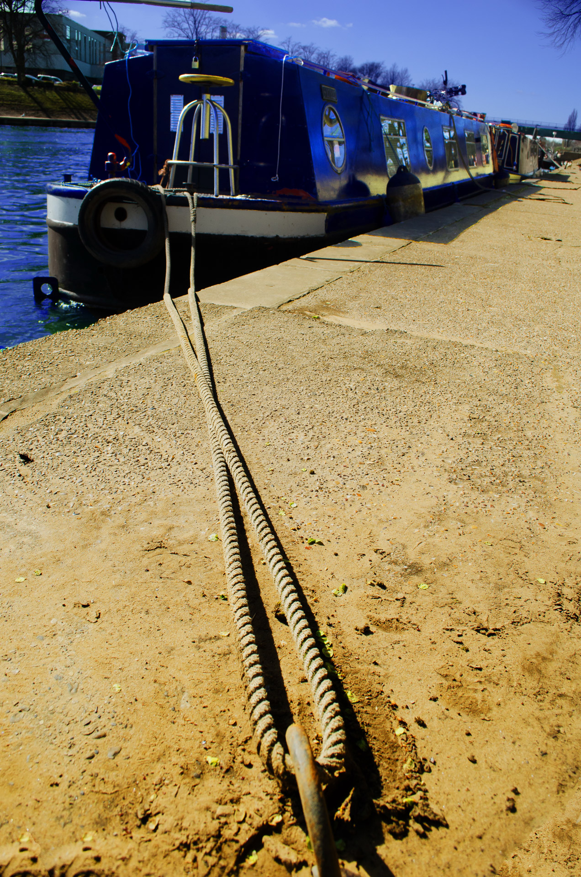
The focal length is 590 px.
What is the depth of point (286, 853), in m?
1.199
